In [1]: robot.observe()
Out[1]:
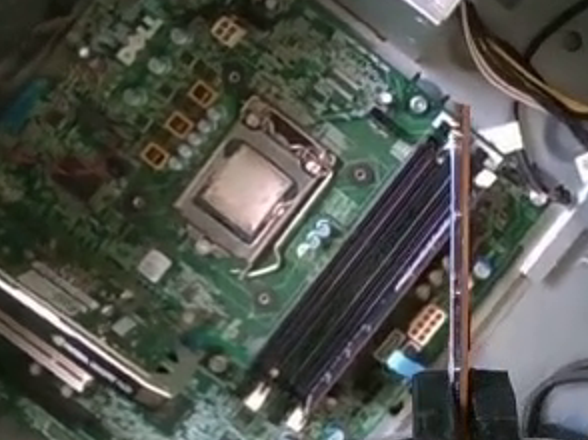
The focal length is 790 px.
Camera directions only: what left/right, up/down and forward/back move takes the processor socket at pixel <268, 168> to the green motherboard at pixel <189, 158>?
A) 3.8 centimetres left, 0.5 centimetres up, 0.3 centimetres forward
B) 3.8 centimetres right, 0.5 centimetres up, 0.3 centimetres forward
A
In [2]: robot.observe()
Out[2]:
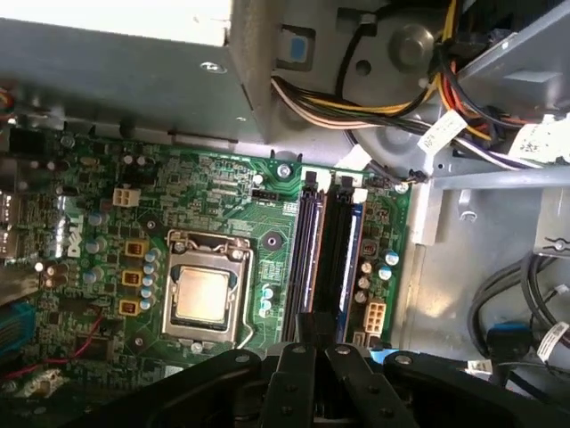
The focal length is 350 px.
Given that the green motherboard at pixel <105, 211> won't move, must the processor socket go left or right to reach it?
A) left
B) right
A
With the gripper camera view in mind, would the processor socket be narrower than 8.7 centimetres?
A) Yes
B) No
A
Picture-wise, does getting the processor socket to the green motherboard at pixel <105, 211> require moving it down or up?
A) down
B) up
B
